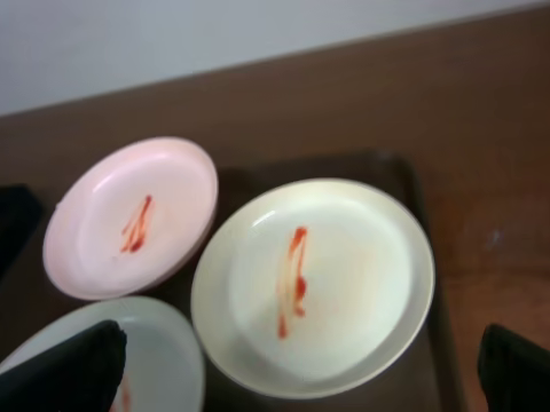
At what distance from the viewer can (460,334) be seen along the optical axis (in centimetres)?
24.4

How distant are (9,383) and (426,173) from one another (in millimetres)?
344

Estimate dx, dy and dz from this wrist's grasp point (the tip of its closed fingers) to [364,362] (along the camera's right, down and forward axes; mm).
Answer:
(55, 71, 152)

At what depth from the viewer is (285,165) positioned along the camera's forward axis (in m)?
0.399

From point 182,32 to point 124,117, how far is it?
15.6 cm

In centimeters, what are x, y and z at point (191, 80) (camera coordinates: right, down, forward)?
(-13.2, -20.1, 60.3)

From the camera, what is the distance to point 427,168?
34.9 centimetres

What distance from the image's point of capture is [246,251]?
0.332 metres

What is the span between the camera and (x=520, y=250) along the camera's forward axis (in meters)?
0.271

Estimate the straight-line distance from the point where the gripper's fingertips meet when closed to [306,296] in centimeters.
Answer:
20.2

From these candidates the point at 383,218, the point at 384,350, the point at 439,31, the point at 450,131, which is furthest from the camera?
the point at 439,31

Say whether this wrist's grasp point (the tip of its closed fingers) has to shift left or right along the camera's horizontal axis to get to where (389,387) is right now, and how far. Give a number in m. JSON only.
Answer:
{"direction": "right", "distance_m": 0.068}

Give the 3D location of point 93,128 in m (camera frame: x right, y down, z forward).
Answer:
(-0.275, -0.118, 0.581)

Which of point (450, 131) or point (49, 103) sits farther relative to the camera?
point (49, 103)

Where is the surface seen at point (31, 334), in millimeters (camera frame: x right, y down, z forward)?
(-217, 115, 345)

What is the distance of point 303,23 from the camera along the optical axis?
0.542 meters

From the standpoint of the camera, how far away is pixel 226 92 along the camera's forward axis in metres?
0.549

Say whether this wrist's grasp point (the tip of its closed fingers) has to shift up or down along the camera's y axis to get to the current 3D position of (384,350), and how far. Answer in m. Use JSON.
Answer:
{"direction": "down", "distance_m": 0.063}

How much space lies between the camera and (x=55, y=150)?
22.38 inches

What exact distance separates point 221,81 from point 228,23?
84 mm

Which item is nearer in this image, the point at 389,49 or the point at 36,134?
the point at 389,49

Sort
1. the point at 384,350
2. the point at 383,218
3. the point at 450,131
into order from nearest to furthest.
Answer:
the point at 384,350
the point at 383,218
the point at 450,131

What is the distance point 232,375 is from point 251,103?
36.7 centimetres

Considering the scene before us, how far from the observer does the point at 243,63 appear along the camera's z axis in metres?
0.595

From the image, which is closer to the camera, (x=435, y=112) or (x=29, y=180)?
(x=435, y=112)

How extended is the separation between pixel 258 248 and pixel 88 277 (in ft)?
0.546

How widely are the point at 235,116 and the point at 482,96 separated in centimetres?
30.1
